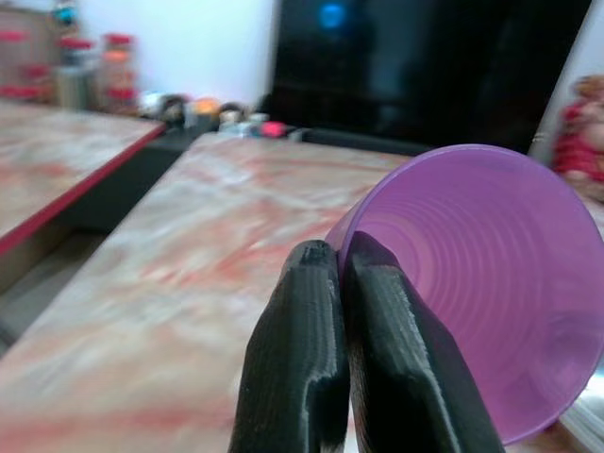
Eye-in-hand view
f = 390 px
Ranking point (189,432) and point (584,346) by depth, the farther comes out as point (189,432).
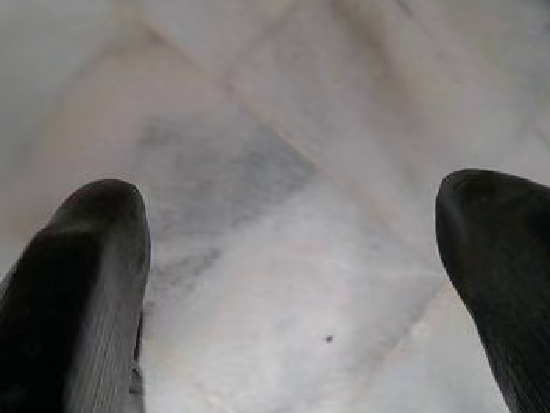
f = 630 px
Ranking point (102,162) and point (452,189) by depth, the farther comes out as point (102,162).
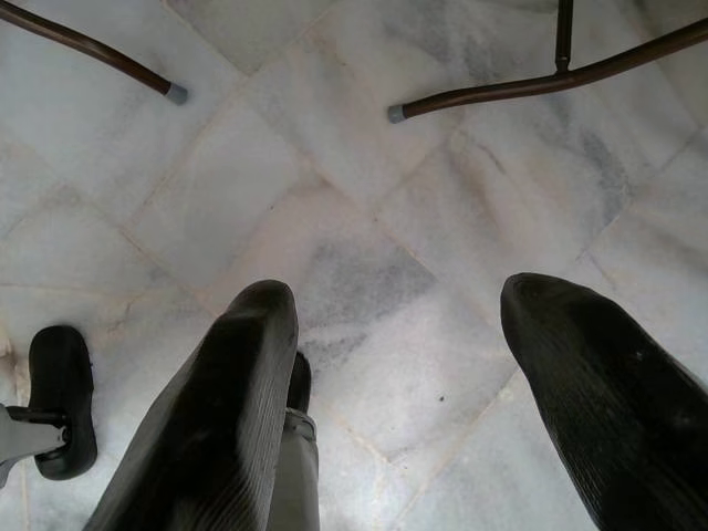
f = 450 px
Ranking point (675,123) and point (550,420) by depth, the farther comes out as point (675,123).
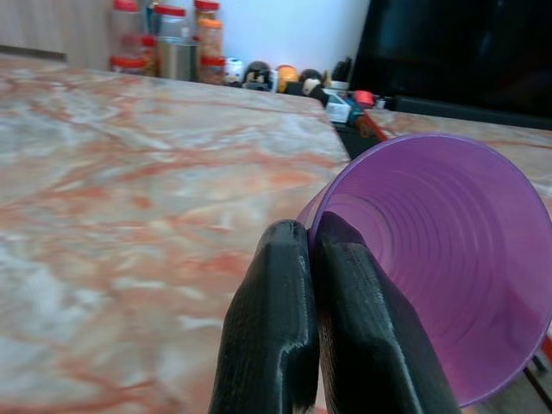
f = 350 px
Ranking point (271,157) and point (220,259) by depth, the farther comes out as point (271,157).
